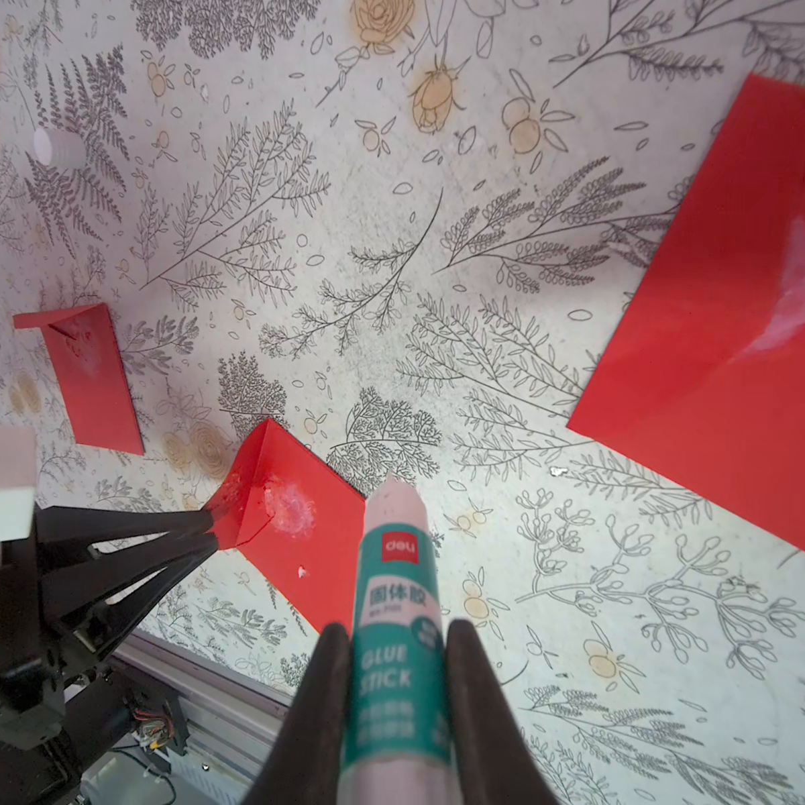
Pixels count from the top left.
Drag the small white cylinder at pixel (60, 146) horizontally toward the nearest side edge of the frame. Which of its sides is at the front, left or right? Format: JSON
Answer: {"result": "left"}
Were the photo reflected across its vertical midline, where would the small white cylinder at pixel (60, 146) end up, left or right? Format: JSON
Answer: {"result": "right"}
